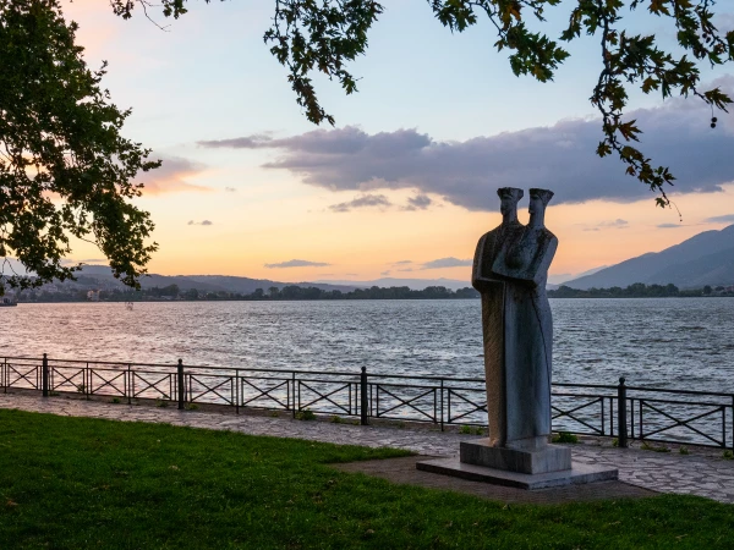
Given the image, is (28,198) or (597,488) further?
(28,198)

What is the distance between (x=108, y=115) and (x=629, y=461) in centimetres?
1133

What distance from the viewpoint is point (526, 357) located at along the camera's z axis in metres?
10.7

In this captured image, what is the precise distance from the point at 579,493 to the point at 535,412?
1171mm

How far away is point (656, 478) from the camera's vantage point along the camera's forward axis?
37.9 feet

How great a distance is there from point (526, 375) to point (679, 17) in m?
6.74

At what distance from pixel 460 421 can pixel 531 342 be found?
1382cm

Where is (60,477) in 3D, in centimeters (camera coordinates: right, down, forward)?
(-380, 251, 1031)

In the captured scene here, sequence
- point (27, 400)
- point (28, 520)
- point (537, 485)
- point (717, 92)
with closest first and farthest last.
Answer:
point (717, 92), point (28, 520), point (537, 485), point (27, 400)

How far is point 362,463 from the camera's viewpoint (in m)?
12.2

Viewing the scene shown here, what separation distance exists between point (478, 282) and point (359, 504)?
3364 mm

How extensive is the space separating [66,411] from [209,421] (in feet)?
13.0

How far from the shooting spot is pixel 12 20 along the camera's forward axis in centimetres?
1282

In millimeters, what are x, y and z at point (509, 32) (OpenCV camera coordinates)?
(889, -1515, 5202)

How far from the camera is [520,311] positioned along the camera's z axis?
35.1 feet

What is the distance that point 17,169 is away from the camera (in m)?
12.5

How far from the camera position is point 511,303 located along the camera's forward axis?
10.7 meters

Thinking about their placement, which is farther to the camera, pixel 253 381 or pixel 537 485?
pixel 253 381

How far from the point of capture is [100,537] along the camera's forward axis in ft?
25.7

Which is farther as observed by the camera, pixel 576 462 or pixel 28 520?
pixel 576 462

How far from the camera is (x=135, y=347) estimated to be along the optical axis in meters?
73.0

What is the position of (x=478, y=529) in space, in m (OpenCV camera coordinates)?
(1.09, 2.48, 8.10)

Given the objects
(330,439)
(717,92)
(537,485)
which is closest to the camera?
(717,92)
